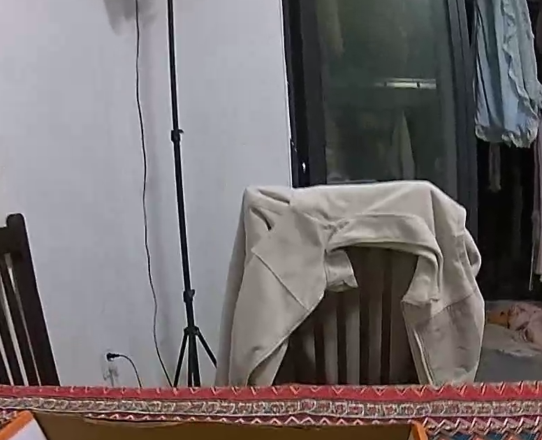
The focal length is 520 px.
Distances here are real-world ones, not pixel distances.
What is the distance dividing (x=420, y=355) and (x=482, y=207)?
85.26 inches

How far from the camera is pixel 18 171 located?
1.16 metres

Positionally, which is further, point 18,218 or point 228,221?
point 228,221

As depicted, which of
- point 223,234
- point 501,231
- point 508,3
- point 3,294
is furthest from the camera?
point 501,231

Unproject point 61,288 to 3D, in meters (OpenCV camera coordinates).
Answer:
(-0.562, 0.165, 1.312)

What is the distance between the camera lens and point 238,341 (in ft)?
3.60

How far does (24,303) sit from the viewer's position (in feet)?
3.59

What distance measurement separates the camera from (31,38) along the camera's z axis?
1241 millimetres

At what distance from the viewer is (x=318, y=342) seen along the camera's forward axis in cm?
114.0

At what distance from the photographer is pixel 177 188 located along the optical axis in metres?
1.78

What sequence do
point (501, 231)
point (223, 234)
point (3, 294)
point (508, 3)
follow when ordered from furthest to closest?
1. point (501, 231)
2. point (508, 3)
3. point (223, 234)
4. point (3, 294)

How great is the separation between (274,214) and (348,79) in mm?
1033

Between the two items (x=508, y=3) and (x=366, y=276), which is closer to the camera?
(x=366, y=276)

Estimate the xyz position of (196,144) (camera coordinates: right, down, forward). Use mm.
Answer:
(-257, -272, 1806)

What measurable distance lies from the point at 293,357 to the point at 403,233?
37.3 cm

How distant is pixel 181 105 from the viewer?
1790 mm

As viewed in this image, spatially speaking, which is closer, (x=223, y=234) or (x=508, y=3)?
(x=223, y=234)

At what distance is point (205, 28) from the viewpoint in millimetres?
1795

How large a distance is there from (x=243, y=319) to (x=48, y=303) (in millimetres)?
529

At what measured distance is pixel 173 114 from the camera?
1765 millimetres

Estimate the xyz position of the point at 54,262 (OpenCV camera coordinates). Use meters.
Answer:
(-0.570, 0.092, 1.287)

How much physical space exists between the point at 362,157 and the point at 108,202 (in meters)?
0.96

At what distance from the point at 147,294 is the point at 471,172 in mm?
1270
